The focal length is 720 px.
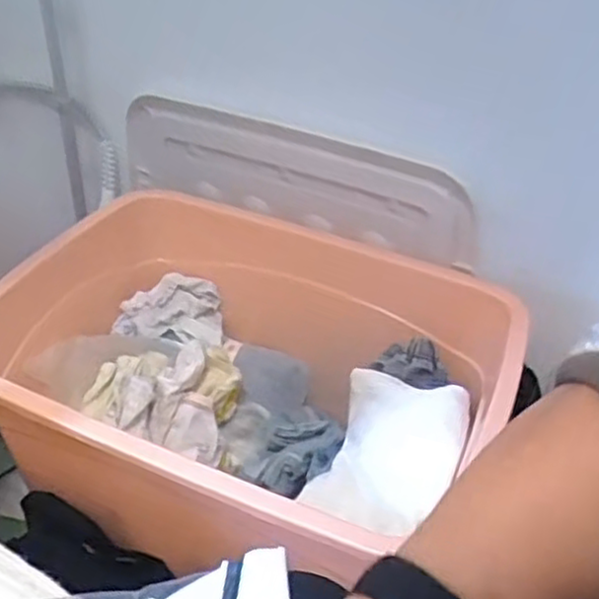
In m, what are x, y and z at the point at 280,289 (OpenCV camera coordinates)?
(-0.034, -0.018, 1.308)

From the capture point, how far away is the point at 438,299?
1.170 meters

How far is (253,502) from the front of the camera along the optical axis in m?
0.789

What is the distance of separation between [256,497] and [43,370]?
1.729ft

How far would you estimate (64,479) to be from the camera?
104.5 centimetres

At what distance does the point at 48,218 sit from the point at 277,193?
0.491m

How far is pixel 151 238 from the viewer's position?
1.297 meters

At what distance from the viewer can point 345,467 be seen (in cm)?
100.6

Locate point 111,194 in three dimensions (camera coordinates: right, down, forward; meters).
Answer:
(-0.429, -0.238, 1.624)

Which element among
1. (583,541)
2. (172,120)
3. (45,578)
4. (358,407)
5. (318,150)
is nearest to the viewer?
(583,541)

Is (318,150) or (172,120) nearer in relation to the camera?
(318,150)

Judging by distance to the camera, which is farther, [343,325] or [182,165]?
[182,165]

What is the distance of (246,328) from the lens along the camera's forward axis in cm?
140.1

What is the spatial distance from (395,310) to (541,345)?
0.255m

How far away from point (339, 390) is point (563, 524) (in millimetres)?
1126

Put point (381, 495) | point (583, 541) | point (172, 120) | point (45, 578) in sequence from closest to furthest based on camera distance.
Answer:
point (583, 541)
point (45, 578)
point (381, 495)
point (172, 120)

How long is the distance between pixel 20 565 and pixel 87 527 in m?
0.458

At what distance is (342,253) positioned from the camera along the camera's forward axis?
1219mm

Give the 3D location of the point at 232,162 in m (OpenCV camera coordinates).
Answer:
(-0.130, -0.265, 1.382)

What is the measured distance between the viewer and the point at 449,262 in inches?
50.13

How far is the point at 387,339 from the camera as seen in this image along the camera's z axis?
1272 millimetres

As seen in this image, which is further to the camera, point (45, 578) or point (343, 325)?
point (343, 325)

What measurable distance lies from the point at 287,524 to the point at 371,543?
0.298ft
